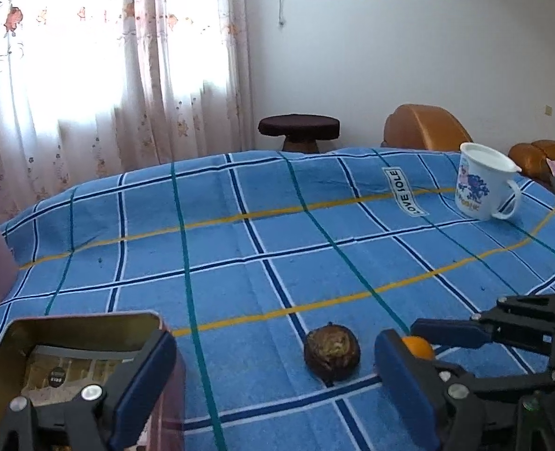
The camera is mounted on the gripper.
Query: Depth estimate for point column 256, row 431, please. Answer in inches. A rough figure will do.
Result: 5
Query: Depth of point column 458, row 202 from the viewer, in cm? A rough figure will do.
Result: 39
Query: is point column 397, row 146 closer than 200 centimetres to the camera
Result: yep
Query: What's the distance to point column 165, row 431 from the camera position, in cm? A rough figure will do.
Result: 11
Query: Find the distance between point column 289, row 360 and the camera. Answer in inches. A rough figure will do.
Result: 7
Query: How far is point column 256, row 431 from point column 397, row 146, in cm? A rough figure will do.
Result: 175
